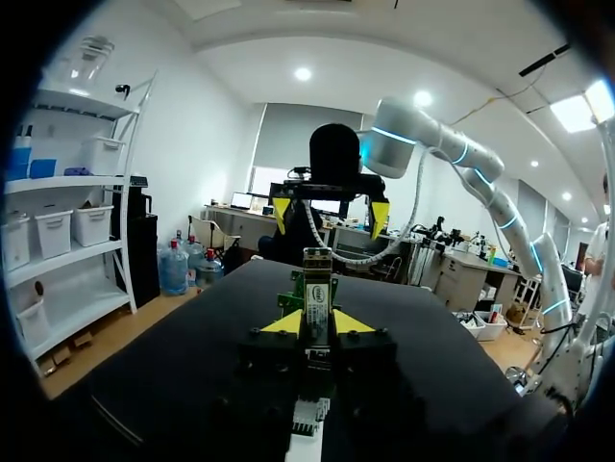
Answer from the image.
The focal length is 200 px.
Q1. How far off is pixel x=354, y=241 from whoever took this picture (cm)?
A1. 291.6 centimetres.

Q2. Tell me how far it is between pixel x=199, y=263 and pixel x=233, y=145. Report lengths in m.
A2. 2.197 metres.

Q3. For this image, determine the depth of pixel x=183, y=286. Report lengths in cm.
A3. 150.6 centimetres.

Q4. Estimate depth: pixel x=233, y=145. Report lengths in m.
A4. 2.831 metres.

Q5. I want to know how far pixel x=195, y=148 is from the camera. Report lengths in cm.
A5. 201.2 centimetres.

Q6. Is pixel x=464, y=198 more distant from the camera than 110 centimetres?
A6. Yes.

